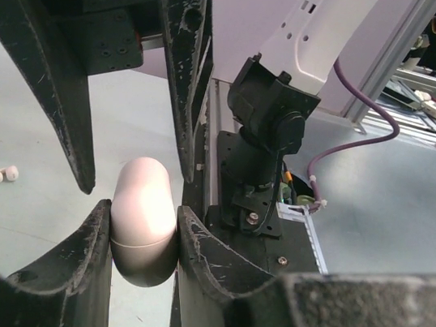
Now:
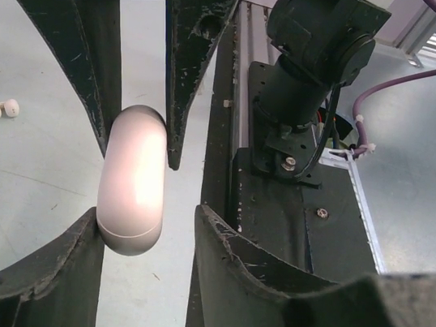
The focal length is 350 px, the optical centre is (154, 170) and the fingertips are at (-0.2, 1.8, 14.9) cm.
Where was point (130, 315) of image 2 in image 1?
out of view
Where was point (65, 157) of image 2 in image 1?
[58, 215]
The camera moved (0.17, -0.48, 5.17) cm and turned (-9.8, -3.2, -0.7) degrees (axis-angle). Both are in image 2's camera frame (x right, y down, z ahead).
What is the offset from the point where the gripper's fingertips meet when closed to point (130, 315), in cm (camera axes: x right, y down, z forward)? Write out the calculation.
Match in image 1: out of view, so can't triangulate
Depth by eye: about 23.0 cm
Right of the camera = (x - centre x) * depth / focal length = (130 - 154) * 23.0 / 350 = -1.6 cm
Down from the camera = (y - centre y) * depth / focal length = (315 - 170) * 23.0 / 350 = 9.5 cm
From the fingertips = (right, down, depth) - fingertips = (-1.6, 9.5, 23.0) - (-0.2, 1.8, 14.9) = (-1.4, 7.7, 8.1) cm
Is that point where the fingertips would close? no
